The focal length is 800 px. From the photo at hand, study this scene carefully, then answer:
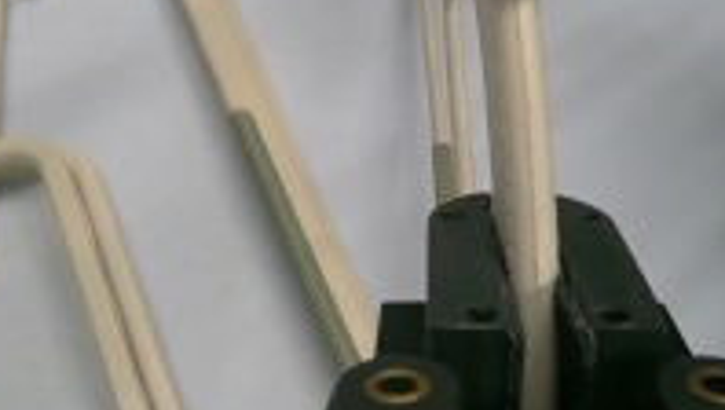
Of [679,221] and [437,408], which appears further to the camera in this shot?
[679,221]

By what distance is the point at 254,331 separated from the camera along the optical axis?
20.6 centimetres

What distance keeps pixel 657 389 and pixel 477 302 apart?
20mm

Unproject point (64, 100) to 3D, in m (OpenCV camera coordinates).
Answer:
(-0.082, -0.029, 0.229)

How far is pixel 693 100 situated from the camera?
1.019 feet

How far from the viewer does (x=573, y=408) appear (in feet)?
0.255

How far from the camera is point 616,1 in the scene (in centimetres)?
33.2

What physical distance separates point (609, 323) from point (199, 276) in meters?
0.150

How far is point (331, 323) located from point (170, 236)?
0.048 m

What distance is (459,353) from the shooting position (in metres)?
0.077

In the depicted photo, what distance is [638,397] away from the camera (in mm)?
74

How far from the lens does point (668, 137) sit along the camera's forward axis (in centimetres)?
29.4

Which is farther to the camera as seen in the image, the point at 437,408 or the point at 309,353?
the point at 309,353

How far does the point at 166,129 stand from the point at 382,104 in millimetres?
70

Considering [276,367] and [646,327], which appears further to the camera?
[276,367]

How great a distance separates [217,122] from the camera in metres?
0.239

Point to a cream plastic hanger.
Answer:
(518, 107)

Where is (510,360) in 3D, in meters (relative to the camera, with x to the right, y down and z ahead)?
(0.015, 0.015, 0.078)
